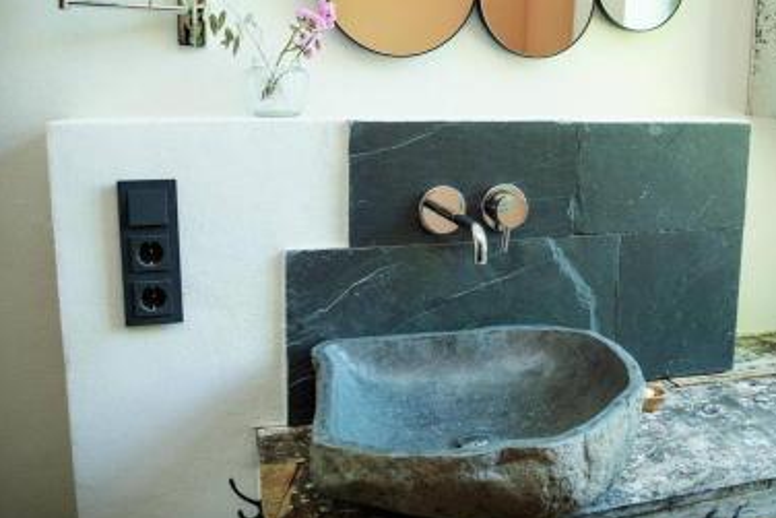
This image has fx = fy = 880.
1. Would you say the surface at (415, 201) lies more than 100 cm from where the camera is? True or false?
true
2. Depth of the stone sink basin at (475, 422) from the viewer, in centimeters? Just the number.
130
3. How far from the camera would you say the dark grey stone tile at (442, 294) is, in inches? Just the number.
55
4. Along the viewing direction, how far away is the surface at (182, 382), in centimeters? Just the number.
130
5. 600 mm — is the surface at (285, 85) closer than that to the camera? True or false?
false
